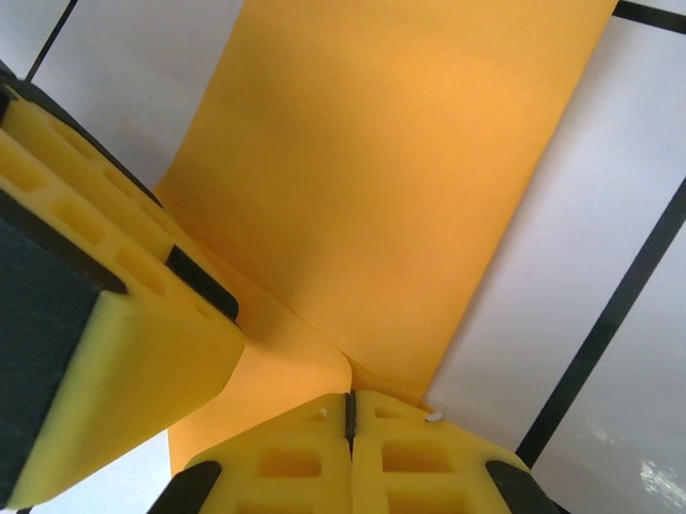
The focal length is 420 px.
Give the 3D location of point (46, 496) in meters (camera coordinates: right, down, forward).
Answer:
(-0.043, 0.034, 0.060)

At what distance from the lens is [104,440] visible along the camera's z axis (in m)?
0.065

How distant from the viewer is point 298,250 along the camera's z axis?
0.349ft

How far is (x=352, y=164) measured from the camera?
0.346 feet

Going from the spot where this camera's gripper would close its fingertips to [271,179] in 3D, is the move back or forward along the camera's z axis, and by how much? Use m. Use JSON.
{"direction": "forward", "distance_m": 0.020}

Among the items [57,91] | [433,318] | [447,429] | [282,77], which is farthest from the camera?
[57,91]

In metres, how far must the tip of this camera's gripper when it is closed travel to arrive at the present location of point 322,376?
0.011

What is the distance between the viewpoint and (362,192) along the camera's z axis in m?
0.103

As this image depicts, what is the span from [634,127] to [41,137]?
0.389 ft

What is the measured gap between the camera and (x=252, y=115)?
118mm

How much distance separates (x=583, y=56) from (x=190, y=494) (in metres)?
0.112

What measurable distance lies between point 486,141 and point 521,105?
1.1 cm

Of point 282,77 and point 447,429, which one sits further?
point 282,77

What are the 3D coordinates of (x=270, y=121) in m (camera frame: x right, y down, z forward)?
(-0.020, -0.038, 0.116)

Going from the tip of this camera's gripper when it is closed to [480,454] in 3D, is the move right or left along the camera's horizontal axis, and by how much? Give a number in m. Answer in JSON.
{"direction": "right", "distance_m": 0.019}

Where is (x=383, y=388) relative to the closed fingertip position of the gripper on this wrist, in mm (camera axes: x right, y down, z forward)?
(7, -6, 2)

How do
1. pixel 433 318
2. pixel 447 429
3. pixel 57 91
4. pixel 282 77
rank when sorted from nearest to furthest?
1. pixel 447 429
2. pixel 433 318
3. pixel 282 77
4. pixel 57 91

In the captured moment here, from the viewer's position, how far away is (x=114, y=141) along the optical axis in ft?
0.444

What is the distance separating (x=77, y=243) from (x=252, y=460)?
0.136ft

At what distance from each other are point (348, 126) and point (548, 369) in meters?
0.072

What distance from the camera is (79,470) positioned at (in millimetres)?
63

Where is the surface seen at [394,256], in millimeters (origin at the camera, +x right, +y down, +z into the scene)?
(12, -1, 99)

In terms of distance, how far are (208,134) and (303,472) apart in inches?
3.71

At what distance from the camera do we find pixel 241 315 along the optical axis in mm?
108

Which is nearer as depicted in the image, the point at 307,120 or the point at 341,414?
the point at 341,414

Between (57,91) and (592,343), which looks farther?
(57,91)

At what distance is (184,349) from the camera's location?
73 mm
